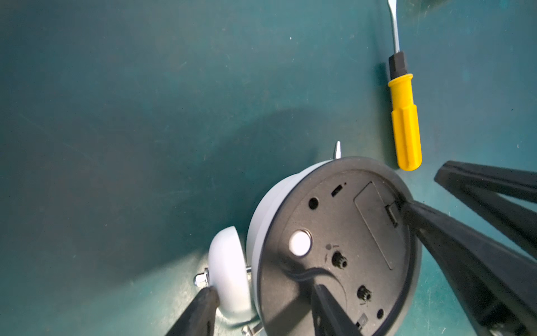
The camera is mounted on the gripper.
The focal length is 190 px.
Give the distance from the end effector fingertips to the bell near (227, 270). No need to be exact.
2 cm
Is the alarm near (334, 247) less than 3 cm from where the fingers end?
nope
